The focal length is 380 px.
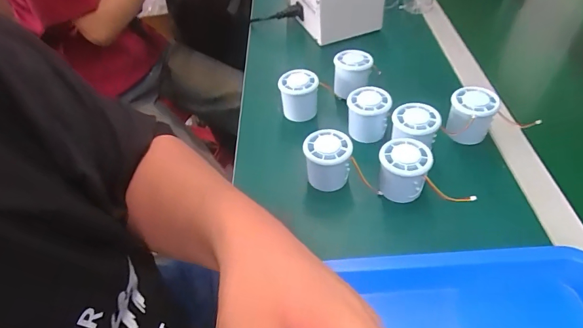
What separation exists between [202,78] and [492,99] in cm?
74.9

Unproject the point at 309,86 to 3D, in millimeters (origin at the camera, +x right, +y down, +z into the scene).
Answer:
(25, -108, 526)

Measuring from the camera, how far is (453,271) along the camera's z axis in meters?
0.361

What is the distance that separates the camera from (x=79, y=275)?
0.827 feet

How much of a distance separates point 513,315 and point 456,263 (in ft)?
0.231

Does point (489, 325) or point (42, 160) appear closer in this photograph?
point (42, 160)

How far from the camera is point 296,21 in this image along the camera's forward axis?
2.418ft

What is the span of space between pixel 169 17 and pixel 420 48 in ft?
2.386

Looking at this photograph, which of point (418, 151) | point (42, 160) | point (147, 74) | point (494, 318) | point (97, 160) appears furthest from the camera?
point (147, 74)

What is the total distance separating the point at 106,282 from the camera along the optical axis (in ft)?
0.919

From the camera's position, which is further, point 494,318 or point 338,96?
point 338,96

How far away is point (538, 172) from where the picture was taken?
480mm

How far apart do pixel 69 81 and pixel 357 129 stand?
349 millimetres

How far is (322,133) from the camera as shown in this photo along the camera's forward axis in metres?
0.460

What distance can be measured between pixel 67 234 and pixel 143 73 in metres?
0.815

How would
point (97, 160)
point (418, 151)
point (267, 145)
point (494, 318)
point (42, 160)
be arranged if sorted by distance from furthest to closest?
point (267, 145)
point (418, 151)
point (494, 318)
point (97, 160)
point (42, 160)

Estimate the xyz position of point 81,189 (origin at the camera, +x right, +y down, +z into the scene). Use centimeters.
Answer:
(-14.8, 1.8, 26.6)

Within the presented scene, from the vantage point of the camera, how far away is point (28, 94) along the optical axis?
0.774 ft

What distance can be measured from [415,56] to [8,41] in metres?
0.572

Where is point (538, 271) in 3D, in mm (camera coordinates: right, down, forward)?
(232, 101, 354)

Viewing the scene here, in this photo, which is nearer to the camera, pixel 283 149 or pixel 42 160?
pixel 42 160

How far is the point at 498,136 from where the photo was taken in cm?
49.7

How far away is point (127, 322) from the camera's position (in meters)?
0.326
